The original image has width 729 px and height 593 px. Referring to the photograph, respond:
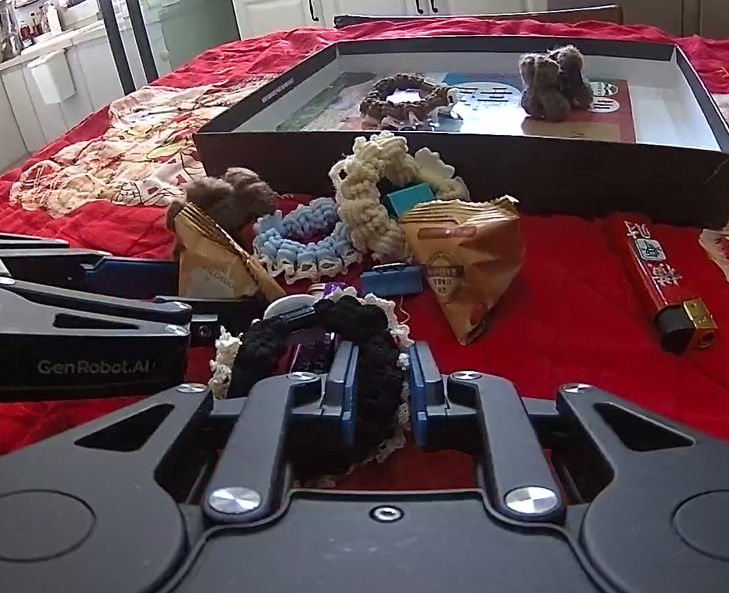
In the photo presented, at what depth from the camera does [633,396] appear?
0.499ft

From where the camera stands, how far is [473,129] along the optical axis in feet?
1.048

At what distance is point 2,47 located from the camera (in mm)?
2811

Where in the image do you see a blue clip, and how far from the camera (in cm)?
(388, 278), 21.3 cm

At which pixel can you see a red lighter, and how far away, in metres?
(660, 278), 0.177 metres

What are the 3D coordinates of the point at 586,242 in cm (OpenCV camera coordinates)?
(10.3, -2.3, 21.8)

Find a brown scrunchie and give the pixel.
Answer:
(403,94)

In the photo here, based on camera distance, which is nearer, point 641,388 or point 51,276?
point 641,388

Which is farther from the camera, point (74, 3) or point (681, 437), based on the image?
point (74, 3)

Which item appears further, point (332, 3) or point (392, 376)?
point (332, 3)

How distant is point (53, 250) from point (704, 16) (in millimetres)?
1479

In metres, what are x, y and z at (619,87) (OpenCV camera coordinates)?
(0.201, -0.160, 0.336)

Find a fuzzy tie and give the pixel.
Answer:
[555, 81]

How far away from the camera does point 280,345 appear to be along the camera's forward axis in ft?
0.458

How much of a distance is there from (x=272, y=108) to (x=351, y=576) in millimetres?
378

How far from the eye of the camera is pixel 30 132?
9.535ft

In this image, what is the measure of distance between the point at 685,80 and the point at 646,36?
0.210 metres

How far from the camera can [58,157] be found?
0.446 metres

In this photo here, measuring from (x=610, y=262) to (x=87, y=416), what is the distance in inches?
9.07

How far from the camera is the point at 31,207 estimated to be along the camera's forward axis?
0.370 meters

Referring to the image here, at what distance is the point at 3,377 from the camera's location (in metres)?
0.102
